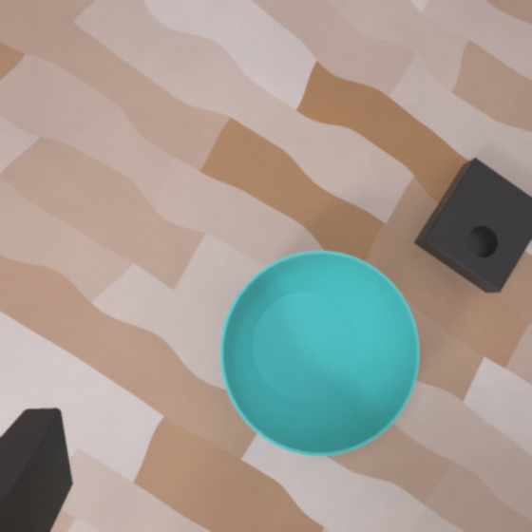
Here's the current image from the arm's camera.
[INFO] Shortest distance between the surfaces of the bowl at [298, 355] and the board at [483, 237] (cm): 5.0
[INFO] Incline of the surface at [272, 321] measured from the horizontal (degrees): 0
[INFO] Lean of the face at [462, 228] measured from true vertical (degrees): 90
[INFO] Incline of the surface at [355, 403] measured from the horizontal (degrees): 52
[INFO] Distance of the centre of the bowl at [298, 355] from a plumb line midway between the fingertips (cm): 4.0
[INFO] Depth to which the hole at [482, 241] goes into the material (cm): 1.0
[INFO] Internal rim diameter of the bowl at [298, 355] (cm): 10.6
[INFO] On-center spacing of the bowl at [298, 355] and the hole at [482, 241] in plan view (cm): 13.0
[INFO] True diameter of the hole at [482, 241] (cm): 2.0
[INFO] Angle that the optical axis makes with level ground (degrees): 82
